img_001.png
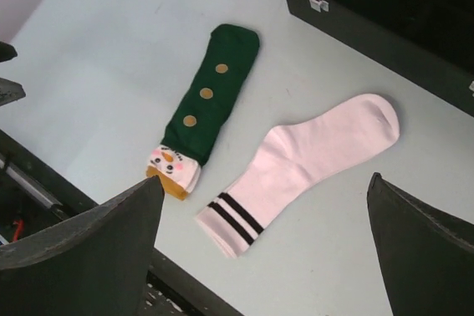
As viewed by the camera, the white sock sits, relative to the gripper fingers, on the right.
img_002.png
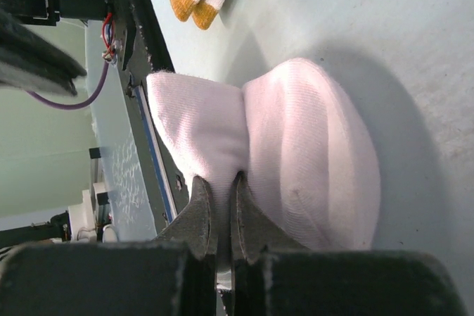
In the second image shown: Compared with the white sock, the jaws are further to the left in the image.
